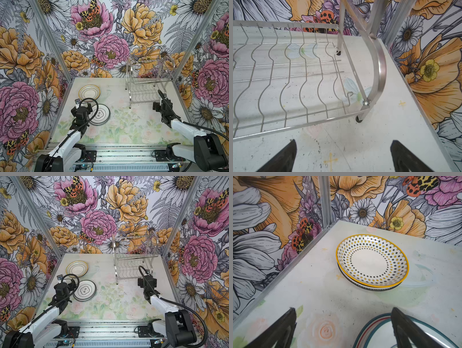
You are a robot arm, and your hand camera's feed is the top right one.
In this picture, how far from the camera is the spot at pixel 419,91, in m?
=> 0.354 m
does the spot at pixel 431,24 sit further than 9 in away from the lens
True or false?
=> True
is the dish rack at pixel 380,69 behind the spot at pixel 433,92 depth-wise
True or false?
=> False
